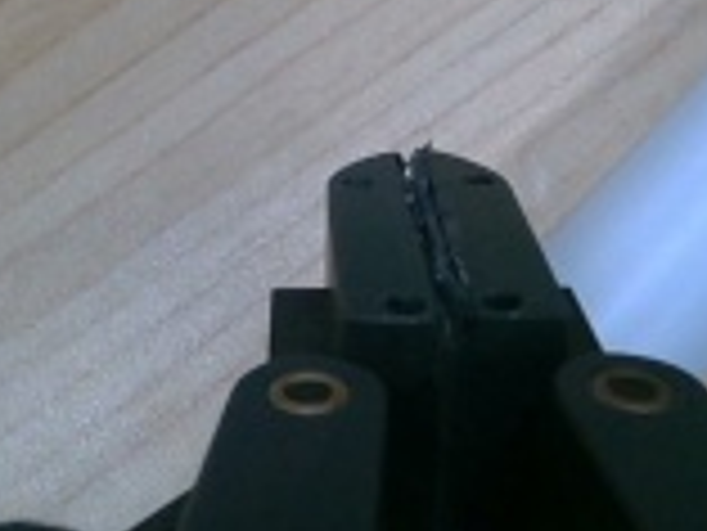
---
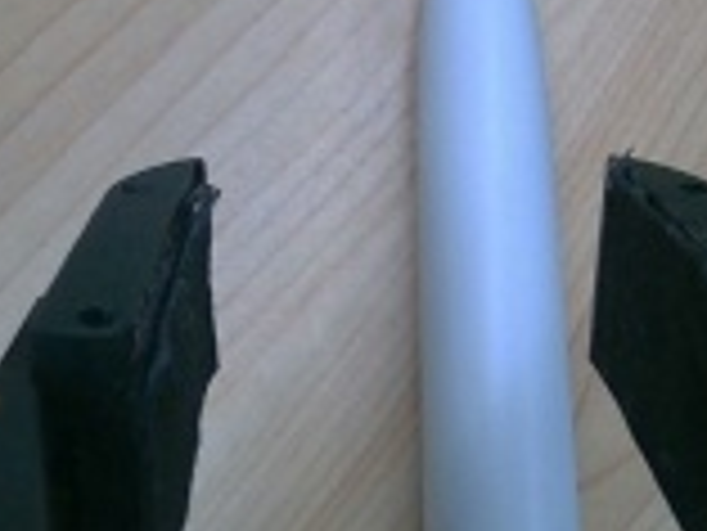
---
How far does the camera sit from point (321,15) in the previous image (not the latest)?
14.1 centimeters
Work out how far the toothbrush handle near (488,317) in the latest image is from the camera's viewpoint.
16.9 centimeters
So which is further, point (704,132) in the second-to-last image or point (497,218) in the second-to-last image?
point (704,132) in the second-to-last image
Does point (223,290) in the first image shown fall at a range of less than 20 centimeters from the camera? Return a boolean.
true
